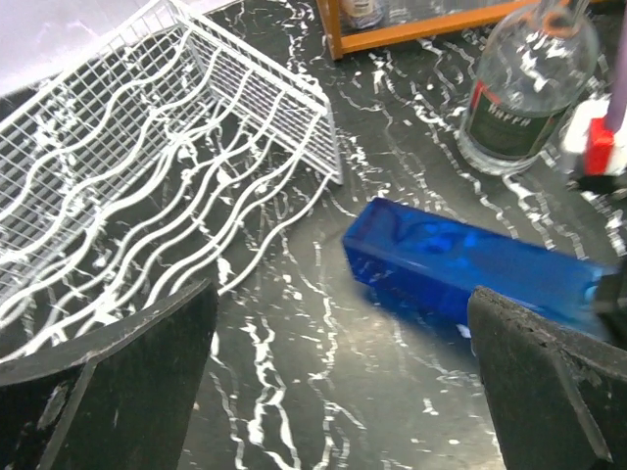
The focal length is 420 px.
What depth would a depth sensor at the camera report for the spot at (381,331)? ~16.0 in
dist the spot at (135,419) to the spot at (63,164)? ~20.5 in
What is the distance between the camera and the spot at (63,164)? ~20.8 in
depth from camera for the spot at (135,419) ~3.8 in
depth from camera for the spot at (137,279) ~18.1 in
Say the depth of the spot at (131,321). ~4.2 in
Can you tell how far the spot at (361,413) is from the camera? ~15.1 in
